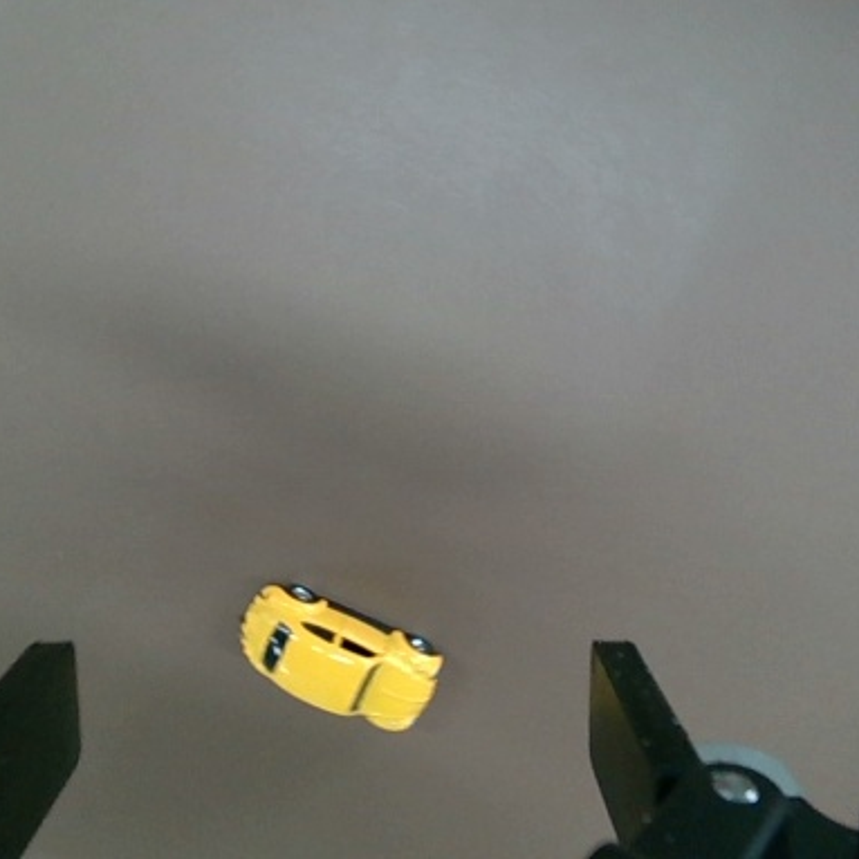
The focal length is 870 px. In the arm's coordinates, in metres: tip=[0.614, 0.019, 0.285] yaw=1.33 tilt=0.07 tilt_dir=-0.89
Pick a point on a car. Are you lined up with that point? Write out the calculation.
Car: at (346, 662)
Where the gripper would land: (393, 371)
Gap right in the image ~ -0.024 m
Gap up in the image ~ -0.141 m
Image right, in the arm's axes = (cos(yaw), sin(yaw)) = (cos(1.33), sin(1.33)) = (0.238, 0.971)
Image up, in the arm's axes = (-sin(yaw), cos(yaw)) = (-0.971, 0.238)
Move = gap right * image right + gap up * image up = -0.024 * (0.238, 0.971) + (-0.141) * (-0.971, 0.238) = (0.131, -0.057) m
Goal = tip + move = (0.614, 0.019) + (0.131, -0.057) = (0.745, -0.038) m
Length of the move = sqrt(0.131**2 + (-0.057)**2) = 0.143 m
Lined up (within 0.02 m)? 0.143 >= 0.02, so no
